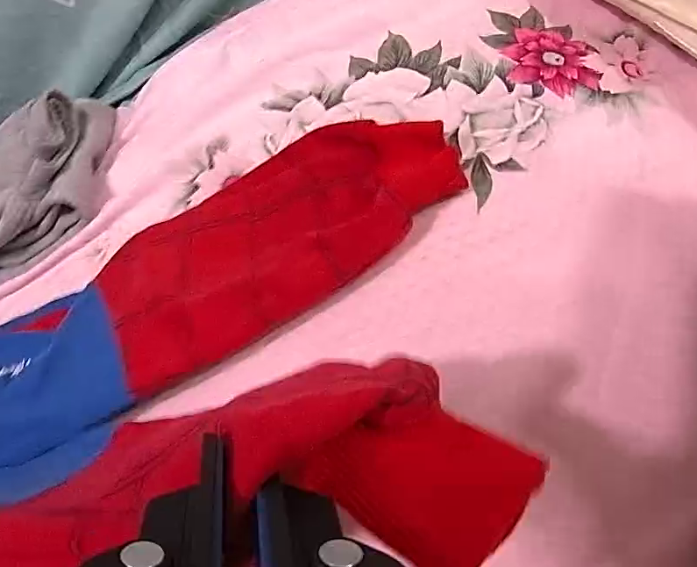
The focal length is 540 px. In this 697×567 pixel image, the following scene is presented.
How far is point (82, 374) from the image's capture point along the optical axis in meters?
0.303

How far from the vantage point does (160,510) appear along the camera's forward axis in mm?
85

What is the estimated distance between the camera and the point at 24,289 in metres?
0.454

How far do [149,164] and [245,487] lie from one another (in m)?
0.401

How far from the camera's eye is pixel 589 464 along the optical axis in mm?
189

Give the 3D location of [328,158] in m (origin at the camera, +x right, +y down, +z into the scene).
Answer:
(-0.011, -0.077, 0.328)

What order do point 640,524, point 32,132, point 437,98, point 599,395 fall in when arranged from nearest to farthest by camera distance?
point 640,524 < point 599,395 < point 437,98 < point 32,132

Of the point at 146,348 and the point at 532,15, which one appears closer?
the point at 146,348

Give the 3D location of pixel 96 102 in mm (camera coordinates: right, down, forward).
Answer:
(-262, -199, 510)

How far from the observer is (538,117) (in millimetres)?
313

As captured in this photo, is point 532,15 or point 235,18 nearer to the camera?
point 532,15

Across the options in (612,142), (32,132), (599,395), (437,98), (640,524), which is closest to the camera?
(640,524)

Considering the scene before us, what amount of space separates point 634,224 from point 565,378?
3.66 inches

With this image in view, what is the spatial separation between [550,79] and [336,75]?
0.561ft

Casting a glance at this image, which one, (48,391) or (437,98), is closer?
(48,391)

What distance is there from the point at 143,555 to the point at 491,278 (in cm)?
22.2

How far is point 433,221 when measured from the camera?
0.980 feet

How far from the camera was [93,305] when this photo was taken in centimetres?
32.9

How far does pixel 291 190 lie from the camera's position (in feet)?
1.096

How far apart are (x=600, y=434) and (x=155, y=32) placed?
0.569 m

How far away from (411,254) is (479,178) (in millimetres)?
62

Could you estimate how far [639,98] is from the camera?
0.968ft

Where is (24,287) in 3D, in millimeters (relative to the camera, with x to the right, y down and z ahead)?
(-309, 1, 454)
